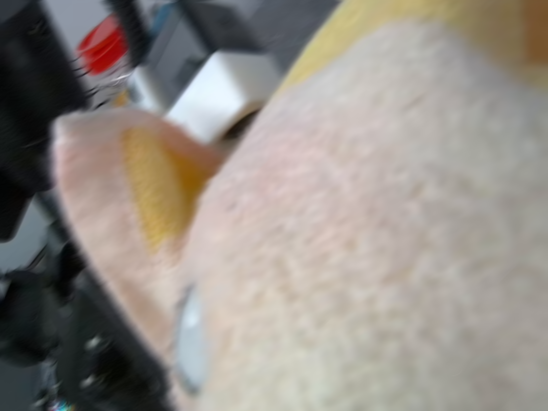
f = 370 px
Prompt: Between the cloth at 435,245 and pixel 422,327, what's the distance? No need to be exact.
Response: 9 mm

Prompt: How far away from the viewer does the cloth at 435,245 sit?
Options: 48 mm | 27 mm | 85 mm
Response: 48 mm

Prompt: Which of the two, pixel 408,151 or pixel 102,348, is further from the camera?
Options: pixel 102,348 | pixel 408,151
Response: pixel 102,348

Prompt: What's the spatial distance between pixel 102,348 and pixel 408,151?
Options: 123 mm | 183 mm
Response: 123 mm

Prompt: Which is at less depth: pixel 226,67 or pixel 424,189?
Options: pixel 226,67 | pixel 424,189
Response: pixel 424,189

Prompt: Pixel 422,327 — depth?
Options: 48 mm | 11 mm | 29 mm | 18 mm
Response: 48 mm

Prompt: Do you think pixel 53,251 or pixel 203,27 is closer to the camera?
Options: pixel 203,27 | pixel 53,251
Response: pixel 203,27

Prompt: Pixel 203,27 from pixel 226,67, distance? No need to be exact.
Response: 16 mm

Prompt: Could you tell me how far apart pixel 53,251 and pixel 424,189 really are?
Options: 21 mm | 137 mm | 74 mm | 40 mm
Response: 137 mm

